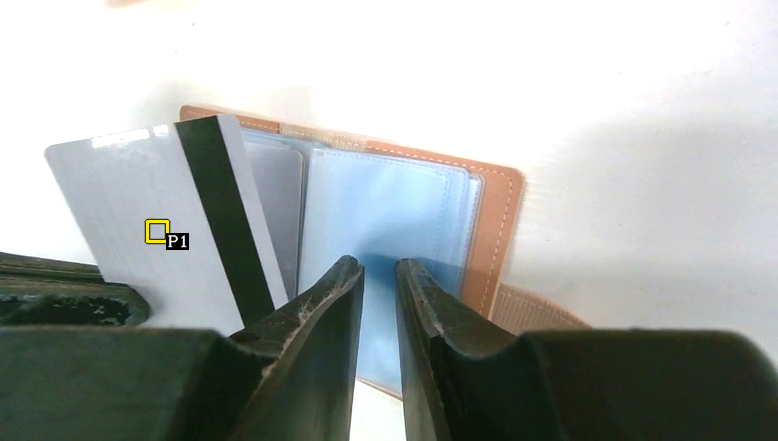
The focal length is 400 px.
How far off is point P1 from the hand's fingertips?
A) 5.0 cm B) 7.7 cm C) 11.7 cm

B

